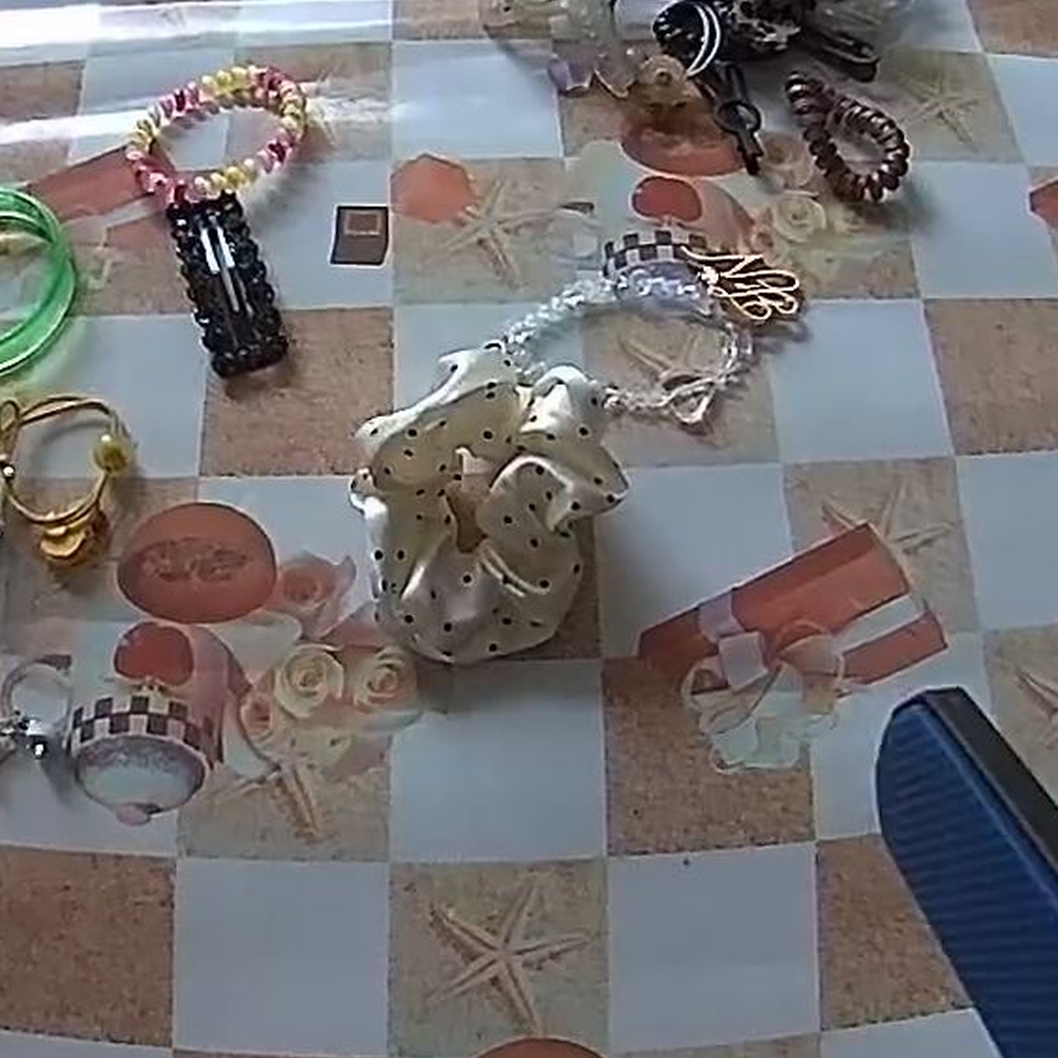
<question>Reading the objects left to right like words in a sentence, does the gold clip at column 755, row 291 come after or before the scrunchie?</question>
<answer>after</answer>
<question>If sunlight bounced off a mirror at the scrunchie and landed on the gold clip, which way in the frame would the reflected light travel, left or right?</question>
<answer>right</answer>
<question>Suppose the photo is turned upside down. Does the scrunchie end up nearer the top than the gold clip?</question>
<answer>yes</answer>
